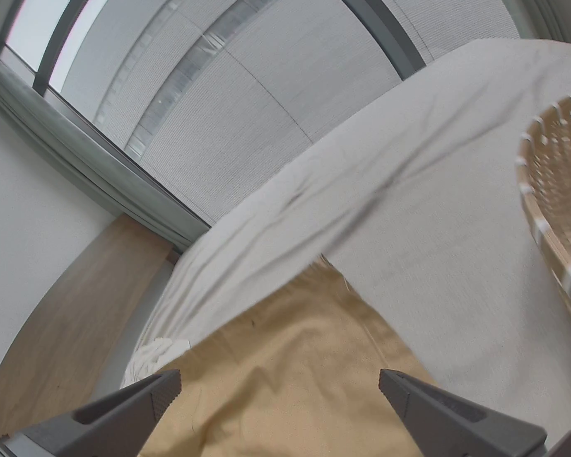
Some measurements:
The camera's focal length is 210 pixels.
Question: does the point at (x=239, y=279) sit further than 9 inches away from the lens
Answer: Yes

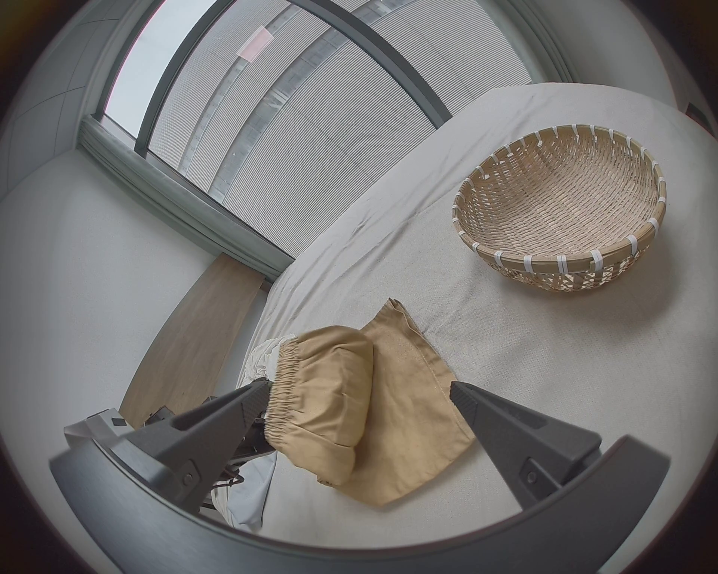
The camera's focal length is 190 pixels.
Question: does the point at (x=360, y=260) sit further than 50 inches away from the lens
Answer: No

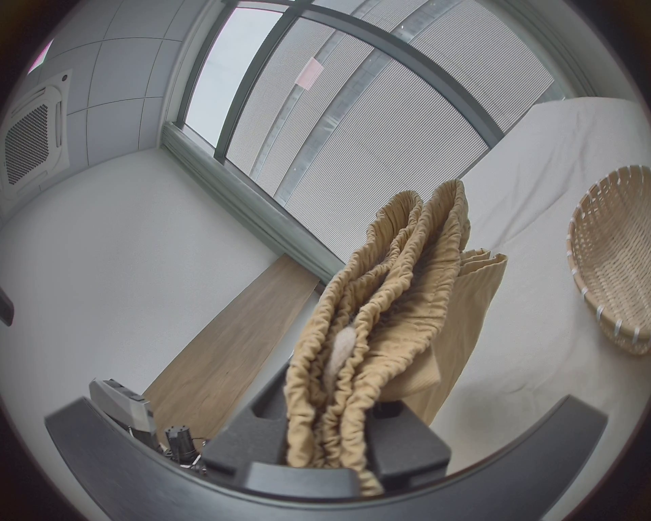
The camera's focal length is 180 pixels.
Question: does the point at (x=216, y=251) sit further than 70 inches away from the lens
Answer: No

